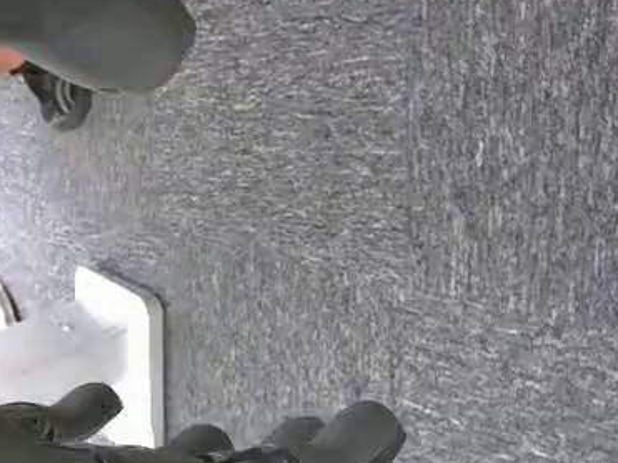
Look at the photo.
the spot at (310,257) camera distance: 0.753 m
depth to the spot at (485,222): 0.597 m
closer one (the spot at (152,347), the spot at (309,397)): The spot at (309,397)
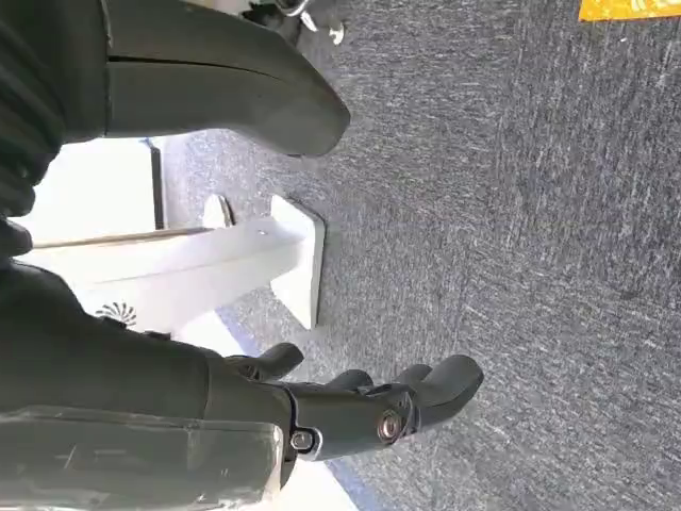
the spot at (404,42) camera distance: 0.727 m
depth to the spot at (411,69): 0.721 m
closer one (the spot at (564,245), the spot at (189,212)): The spot at (564,245)
